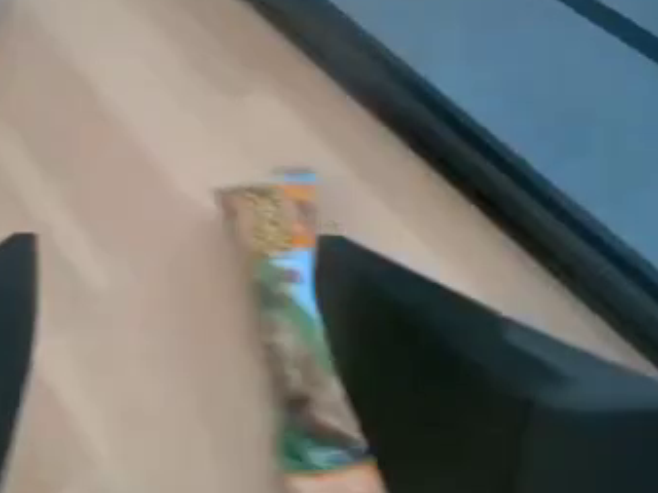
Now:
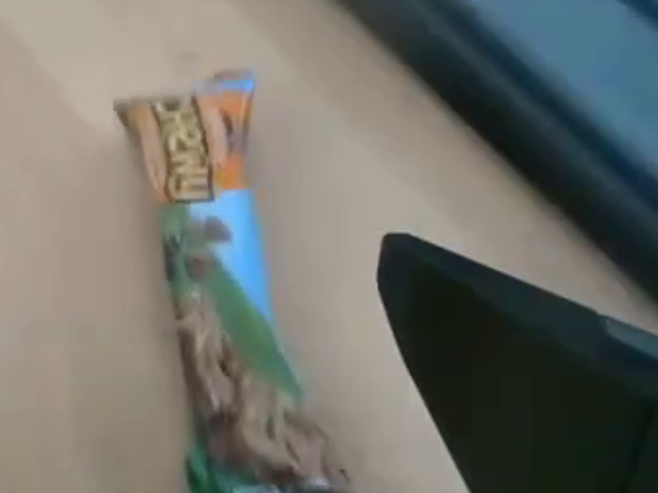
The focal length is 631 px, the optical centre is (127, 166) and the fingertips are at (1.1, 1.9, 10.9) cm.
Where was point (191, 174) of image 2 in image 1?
[279, 240]
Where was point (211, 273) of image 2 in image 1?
[289, 304]
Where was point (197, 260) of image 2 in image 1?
[280, 295]
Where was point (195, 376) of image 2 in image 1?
[281, 374]
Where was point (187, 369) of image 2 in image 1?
[274, 369]
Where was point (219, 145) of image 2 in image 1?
[295, 220]
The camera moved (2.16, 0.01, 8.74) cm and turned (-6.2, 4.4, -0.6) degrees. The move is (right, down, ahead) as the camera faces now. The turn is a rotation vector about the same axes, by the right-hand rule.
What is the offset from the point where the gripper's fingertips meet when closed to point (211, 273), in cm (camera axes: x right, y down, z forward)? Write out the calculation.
Same point in image 1: (289, 304)
Lens distortion: small
With the camera's turn undone = (289, 304) rotated by (6.2, -4.4, 0.6) degrees = (235, 234)
Disparity in y = 234 − 273 = -39 px
Pixels from centre = 234 − 166 = 68 px
Depth = (focal length × move down − pixels from centre × move ahead) ÷ disparity = (631 × 0.01 − 68 × 8.74) ÷ (-39) = (6.31 − 594.32) ÷ (-39) = -588.01 ÷ (-39) = 15.1 cm
Right of the camera = (x − centre x) × depth ÷ focal length = (211 − 127) × 15.1 ÷ 631 = 2.0 cm
Down from the camera = (y − centre y) × depth ÷ focal length = (273 − 166) × 15.1 ÷ 631 = 2.6 cm
Offset = (right, down, depth) − fingertips = (2.0, 2.6, 15.1) − (1.1, 1.9, 10.9) = (0.9, 0.7, 4.2) cm
If I closed now, would that point be between the fingertips? no
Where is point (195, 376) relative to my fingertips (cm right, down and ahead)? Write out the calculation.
Same point in image 1: (281, 374)
Lens distortion: small
With the camera's turn undone = (281, 374) rotated by (6.2, -4.4, 0.6) degrees = (225, 299)
Disparity in y = 299 − 376 = -77 px
Pixels from centre = 299 − 166 = 133 px
Depth = (focal length × move down − pixels from centre × move ahead) ÷ disparity = (631 × 0.01 − 133 × 8.74) ÷ (-77) = (6.31 − 1162.42) ÷ (-77) = -1156.11 ÷ (-77) = 15.0 cm
Right of the camera = (x − centre x) × depth ÷ focal length = (195 − 127) × 15.0 ÷ 631 = 1.6 cm
Down from the camera = (y − centre y) × depth ÷ focal length = (376 − 166) × 15.0 ÷ 631 = 5.0 cm
Offset = (right, down, depth) − fingertips = (1.6, 5.0, 15.0) − (1.1, 1.9, 10.9) = (0.5, 3.1, 4.1) cm
If I closed now, would that point be between the fingertips? no
